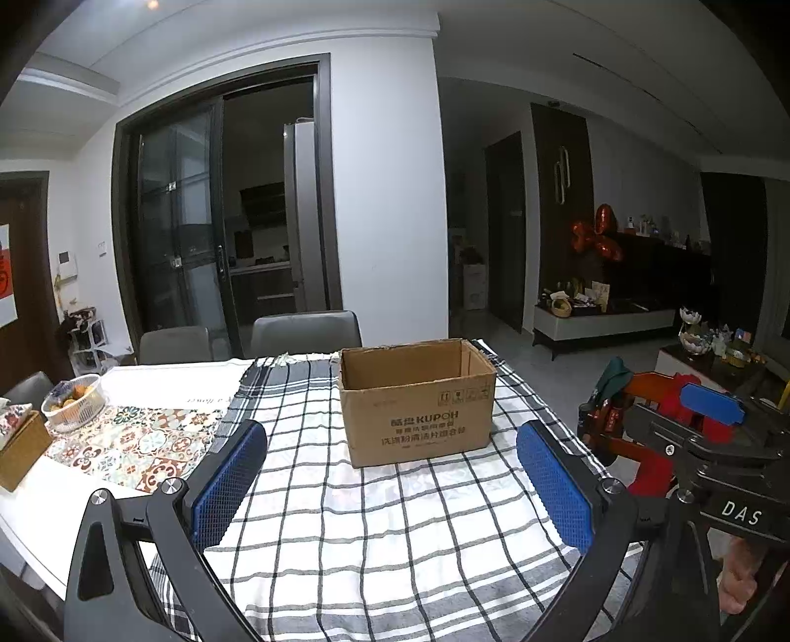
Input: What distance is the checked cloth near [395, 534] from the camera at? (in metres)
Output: Estimated at 0.334 metres.
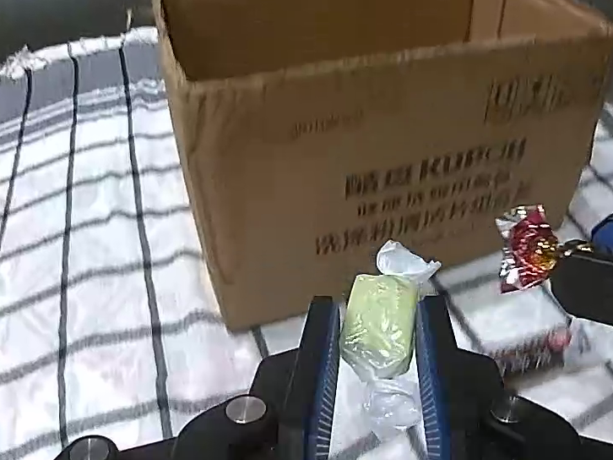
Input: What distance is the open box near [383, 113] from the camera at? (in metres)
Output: Estimated at 0.219 metres.
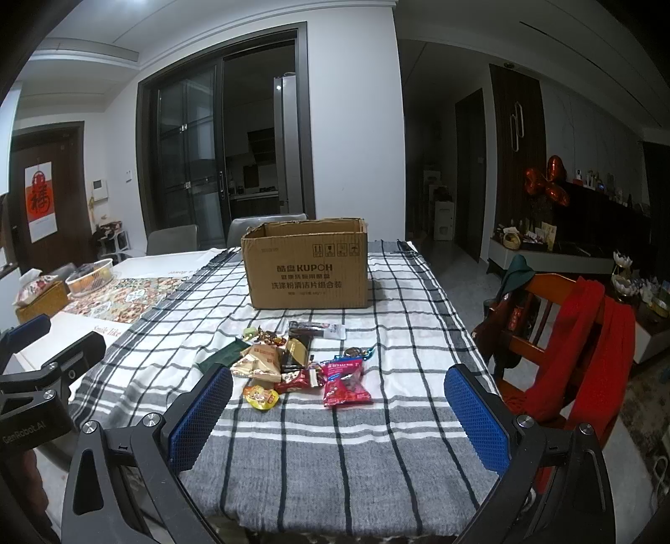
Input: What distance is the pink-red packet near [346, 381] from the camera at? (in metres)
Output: Estimated at 0.305 metres.
